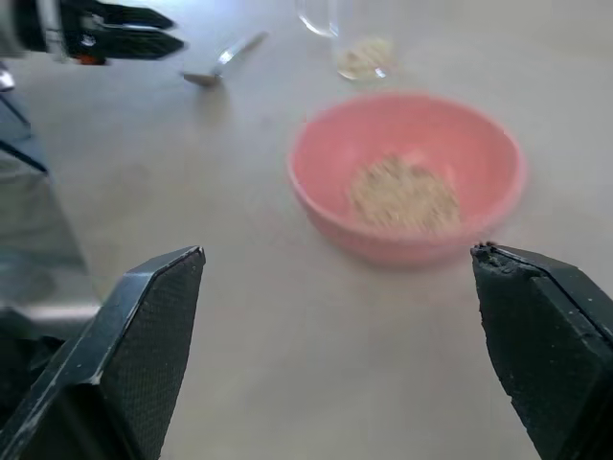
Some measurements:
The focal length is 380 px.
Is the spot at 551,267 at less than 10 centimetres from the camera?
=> yes
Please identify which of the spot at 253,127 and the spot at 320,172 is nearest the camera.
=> the spot at 320,172
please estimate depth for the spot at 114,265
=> approximately 26.5 centimetres
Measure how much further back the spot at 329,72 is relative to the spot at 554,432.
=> approximately 34.7 centimetres
